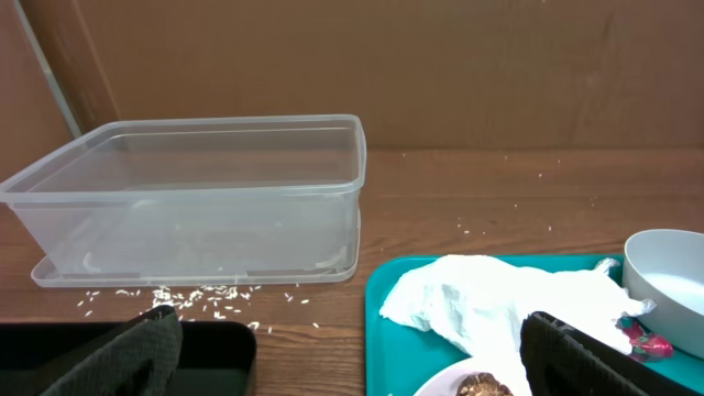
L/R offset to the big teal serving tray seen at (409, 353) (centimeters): 4 to the right
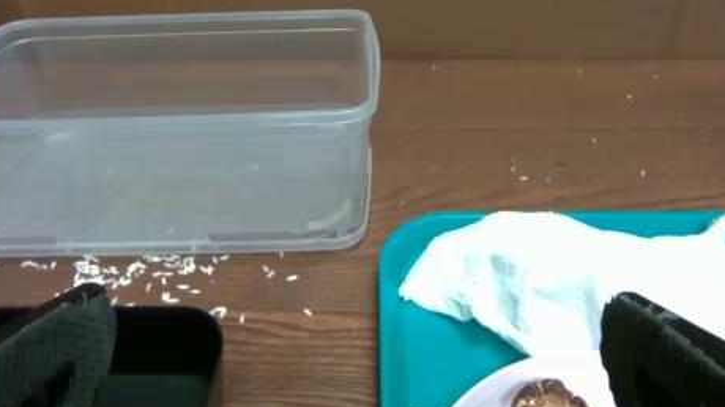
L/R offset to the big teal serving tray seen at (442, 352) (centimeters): 4 to the right
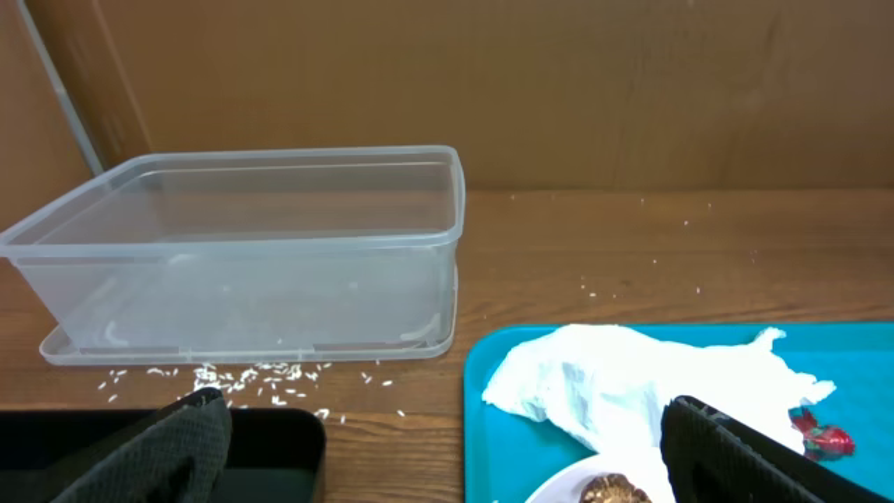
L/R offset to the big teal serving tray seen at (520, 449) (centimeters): 4 to the right
